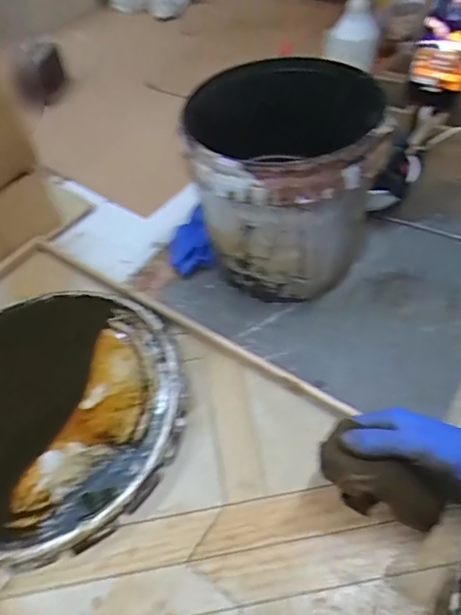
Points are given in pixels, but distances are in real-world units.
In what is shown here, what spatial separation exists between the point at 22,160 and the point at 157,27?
71.5cm

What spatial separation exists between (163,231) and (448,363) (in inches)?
15.68

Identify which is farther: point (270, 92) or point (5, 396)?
point (5, 396)

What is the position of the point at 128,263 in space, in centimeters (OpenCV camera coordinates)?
(-13.9, -6.1, 65.4)

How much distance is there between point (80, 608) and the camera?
0.386m

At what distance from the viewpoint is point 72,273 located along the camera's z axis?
62.0 centimetres

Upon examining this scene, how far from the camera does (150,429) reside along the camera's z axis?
1.525ft

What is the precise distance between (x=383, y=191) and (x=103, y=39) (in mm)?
913

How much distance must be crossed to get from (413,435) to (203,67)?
3.453ft

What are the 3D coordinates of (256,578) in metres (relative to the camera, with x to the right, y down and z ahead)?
(0.021, 0.220, 0.390)

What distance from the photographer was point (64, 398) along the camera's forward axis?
0.705m

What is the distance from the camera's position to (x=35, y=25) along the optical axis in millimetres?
1148

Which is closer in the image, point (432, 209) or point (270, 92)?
point (270, 92)

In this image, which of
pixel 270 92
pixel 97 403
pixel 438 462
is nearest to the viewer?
pixel 438 462

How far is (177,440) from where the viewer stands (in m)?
0.460

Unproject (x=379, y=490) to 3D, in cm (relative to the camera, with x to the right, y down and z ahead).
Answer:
(11.1, 13.7, 35.9)

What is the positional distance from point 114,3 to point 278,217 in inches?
38.41

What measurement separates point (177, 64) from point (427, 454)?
1120 millimetres

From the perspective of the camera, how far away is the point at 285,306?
0.560 m

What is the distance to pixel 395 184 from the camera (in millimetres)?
598

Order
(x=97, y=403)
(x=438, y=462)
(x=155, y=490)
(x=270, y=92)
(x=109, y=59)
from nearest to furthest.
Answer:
(x=438, y=462) → (x=155, y=490) → (x=97, y=403) → (x=270, y=92) → (x=109, y=59)

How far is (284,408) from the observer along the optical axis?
1.591ft

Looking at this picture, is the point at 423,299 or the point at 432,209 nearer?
the point at 423,299
